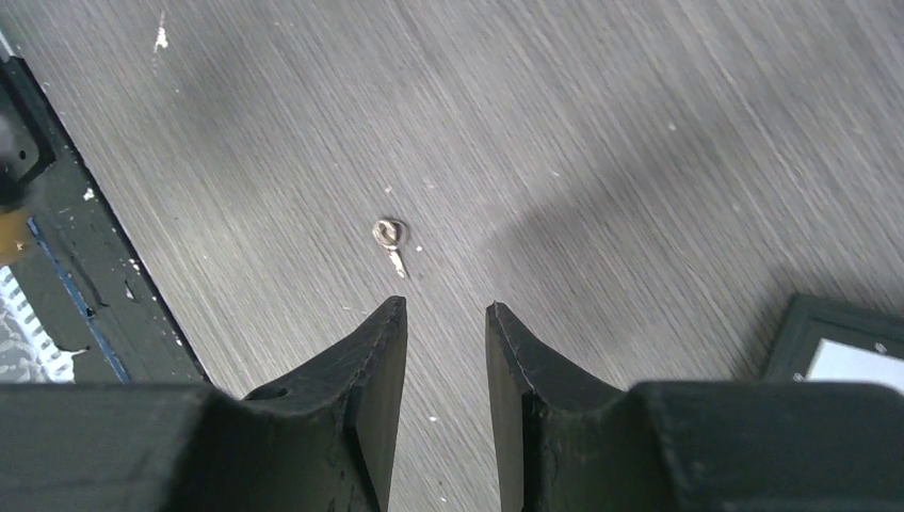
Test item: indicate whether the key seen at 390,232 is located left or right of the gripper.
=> left
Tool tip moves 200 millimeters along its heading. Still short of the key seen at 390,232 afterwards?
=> no
